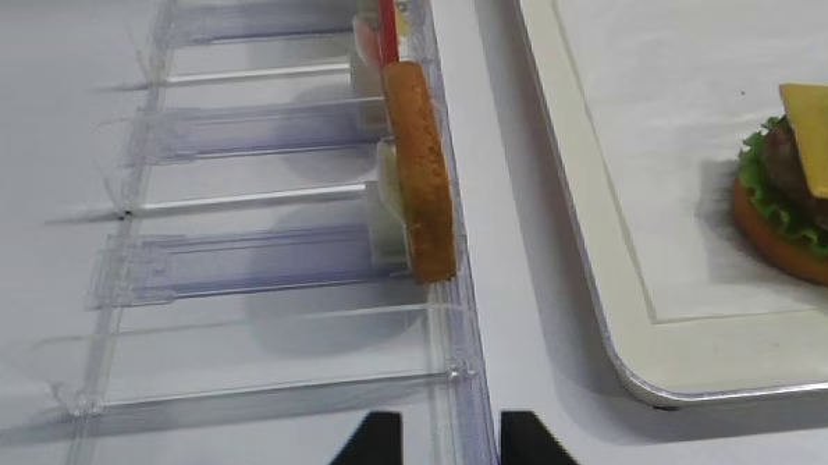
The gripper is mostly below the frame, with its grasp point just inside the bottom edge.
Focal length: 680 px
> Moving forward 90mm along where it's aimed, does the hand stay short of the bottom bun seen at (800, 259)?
Yes
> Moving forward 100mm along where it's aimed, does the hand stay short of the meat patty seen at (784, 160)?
Yes
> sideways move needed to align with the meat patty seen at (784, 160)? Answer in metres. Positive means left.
-0.160
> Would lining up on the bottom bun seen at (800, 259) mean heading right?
Yes
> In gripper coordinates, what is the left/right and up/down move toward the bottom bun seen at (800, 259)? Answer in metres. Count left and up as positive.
[-0.169, -0.030]
